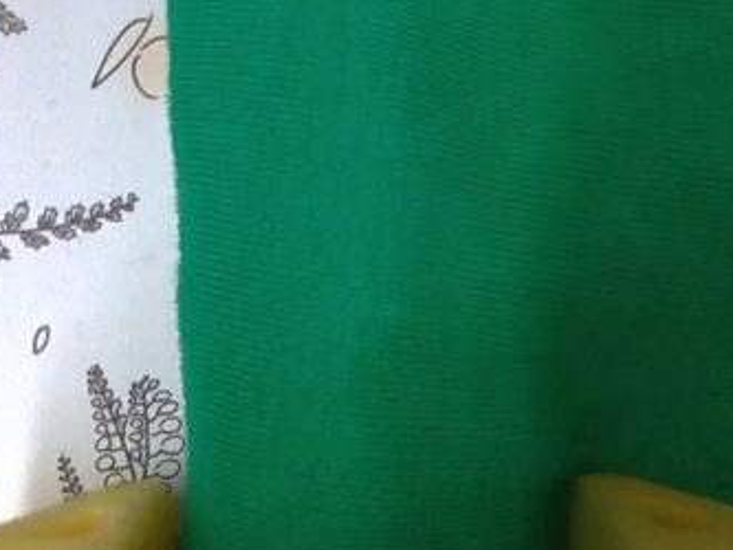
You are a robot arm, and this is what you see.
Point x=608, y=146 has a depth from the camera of 3.8 in.
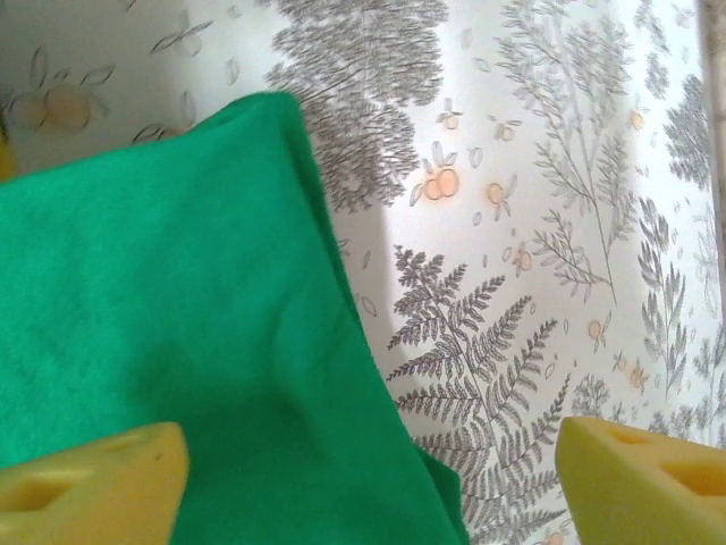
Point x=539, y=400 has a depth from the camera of 8.1 in.
